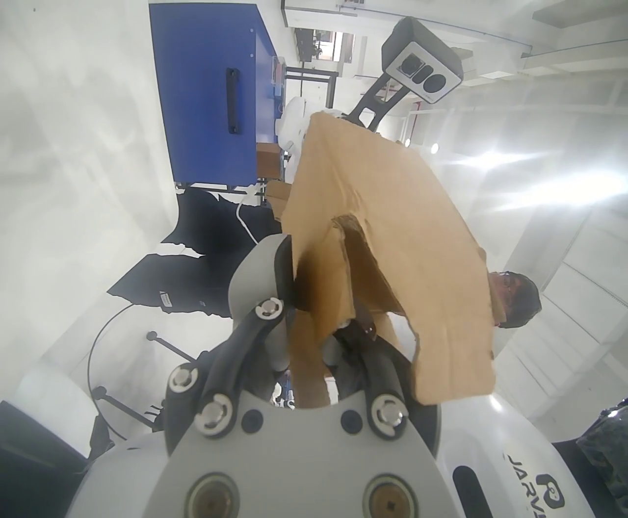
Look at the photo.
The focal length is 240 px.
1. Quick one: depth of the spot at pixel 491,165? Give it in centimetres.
460.6 centimetres.
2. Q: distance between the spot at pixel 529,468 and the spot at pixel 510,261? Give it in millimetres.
5444 millimetres.
